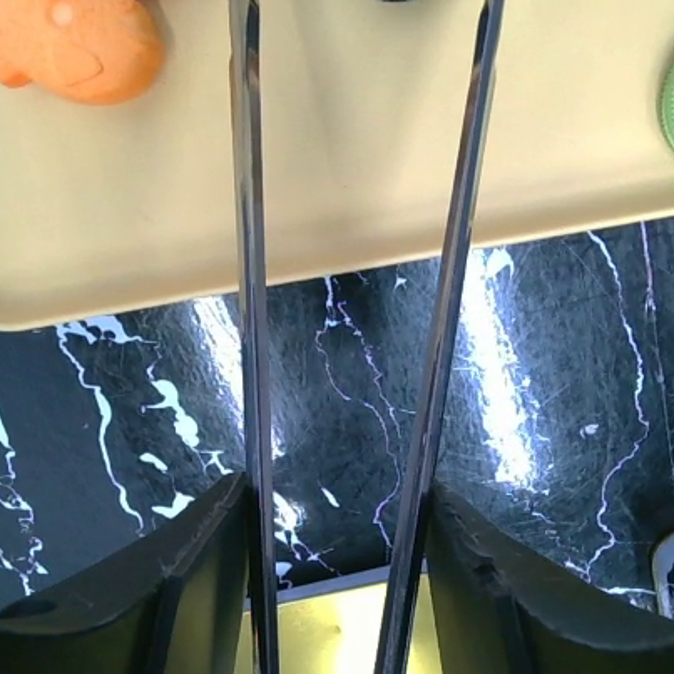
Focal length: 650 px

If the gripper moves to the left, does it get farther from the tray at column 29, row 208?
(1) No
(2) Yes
1
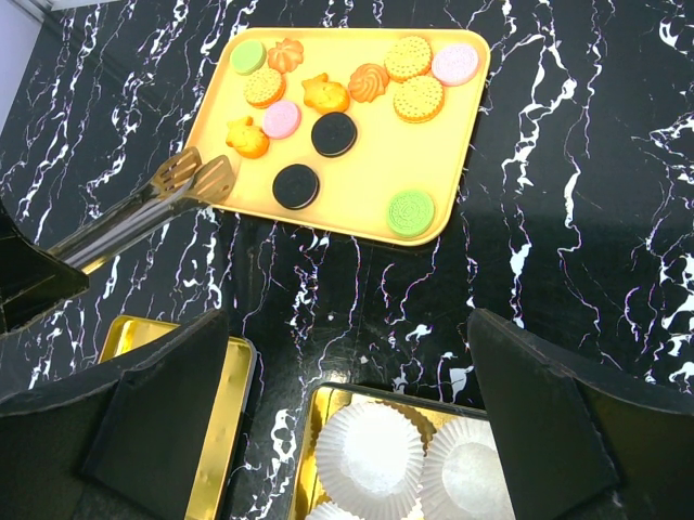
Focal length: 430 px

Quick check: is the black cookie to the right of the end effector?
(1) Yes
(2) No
2
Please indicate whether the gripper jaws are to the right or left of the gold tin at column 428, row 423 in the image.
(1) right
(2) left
2
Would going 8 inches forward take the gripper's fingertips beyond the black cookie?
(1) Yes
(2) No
2
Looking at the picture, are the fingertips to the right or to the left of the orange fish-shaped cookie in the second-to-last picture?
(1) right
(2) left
1
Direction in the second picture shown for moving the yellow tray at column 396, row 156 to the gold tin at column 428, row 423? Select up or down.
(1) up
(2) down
2
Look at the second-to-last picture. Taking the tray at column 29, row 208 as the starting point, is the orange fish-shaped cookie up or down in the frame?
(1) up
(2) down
1
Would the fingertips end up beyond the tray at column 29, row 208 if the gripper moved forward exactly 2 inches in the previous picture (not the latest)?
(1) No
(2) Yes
1
